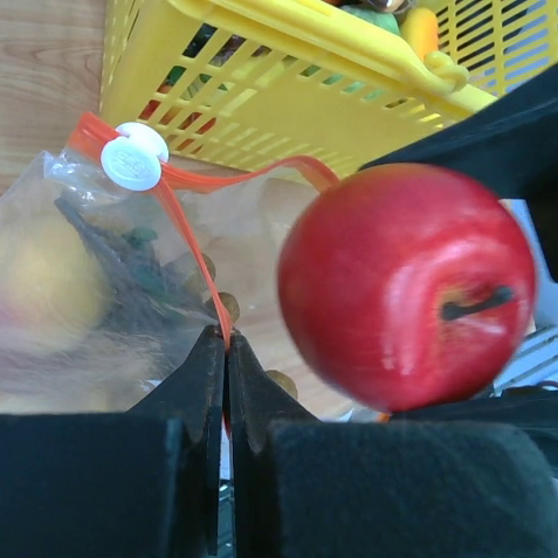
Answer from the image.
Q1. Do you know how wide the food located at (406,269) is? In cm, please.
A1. 7.1

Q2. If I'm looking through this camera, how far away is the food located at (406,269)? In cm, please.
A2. 11.6

